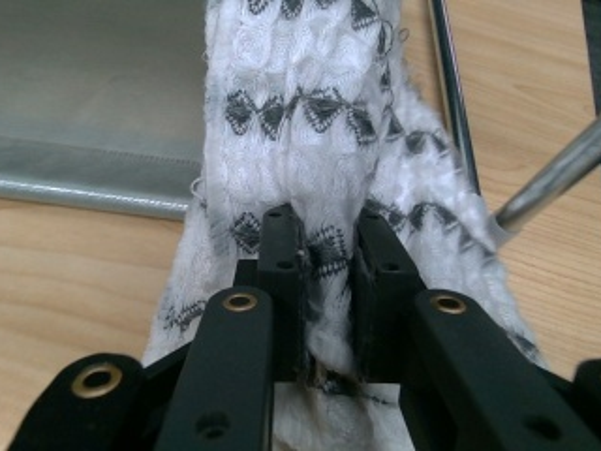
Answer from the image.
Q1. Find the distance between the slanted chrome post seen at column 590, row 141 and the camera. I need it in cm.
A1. 11.5 cm.

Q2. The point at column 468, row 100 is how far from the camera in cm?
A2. 22.4 cm, roughly.

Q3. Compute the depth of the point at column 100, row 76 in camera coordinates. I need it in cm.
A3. Estimated at 19.7 cm.

